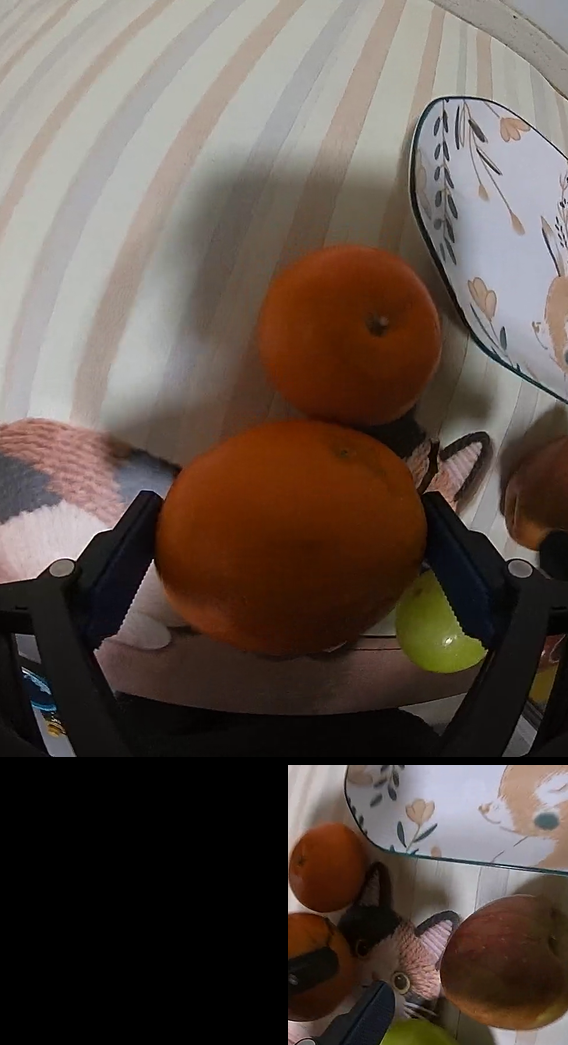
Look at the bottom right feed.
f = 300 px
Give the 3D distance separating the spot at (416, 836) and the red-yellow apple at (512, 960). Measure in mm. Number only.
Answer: 104
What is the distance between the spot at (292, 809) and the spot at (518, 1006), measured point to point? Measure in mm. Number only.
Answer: 282
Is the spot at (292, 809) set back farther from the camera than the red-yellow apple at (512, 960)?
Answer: Yep.
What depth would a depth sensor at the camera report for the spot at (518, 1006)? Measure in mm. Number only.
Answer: 105
